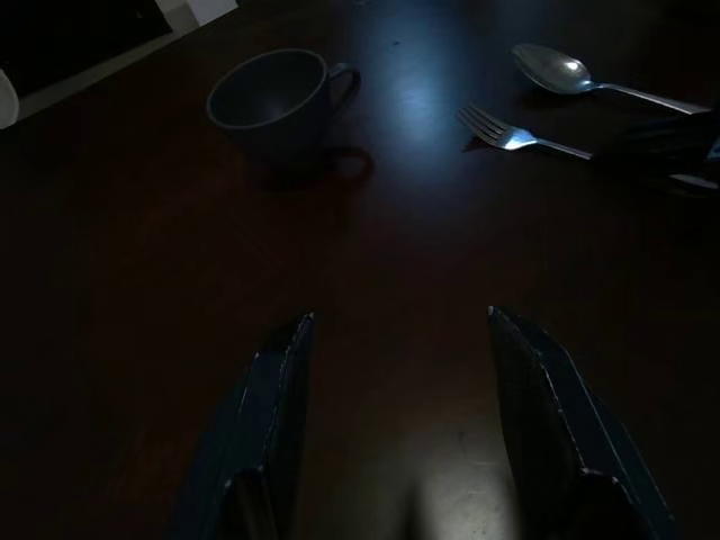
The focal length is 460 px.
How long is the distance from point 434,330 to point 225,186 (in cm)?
22.2

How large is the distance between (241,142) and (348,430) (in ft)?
0.693

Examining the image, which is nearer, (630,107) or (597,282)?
(597,282)

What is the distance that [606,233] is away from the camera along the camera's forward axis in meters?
0.269

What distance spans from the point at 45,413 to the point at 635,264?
36.4 cm

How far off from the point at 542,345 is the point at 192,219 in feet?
1.086

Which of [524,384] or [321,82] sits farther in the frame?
[321,82]

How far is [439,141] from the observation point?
0.351m

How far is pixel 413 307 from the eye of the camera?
0.269 metres

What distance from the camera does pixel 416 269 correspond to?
28.6cm

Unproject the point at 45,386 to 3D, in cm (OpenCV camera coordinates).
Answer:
(-21.0, 7.6, 30.0)

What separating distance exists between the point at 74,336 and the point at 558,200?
341mm

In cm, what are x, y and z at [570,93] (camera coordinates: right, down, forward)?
(15.5, -13.3, 34.4)

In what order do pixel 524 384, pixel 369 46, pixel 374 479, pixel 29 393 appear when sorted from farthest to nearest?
1. pixel 369 46
2. pixel 29 393
3. pixel 374 479
4. pixel 524 384

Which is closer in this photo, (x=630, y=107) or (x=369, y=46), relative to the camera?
(x=630, y=107)

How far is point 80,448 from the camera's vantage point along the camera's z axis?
0.267m

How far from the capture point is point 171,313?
12.30 inches

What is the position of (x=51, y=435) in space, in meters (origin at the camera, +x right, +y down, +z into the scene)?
(-0.190, 0.100, 0.277)

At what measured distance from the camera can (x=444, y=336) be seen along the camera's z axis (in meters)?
0.253

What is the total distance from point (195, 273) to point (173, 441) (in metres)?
0.119

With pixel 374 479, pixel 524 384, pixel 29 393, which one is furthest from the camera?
pixel 29 393

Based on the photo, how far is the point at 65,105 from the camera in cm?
54.4

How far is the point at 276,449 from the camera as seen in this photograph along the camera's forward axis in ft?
0.229
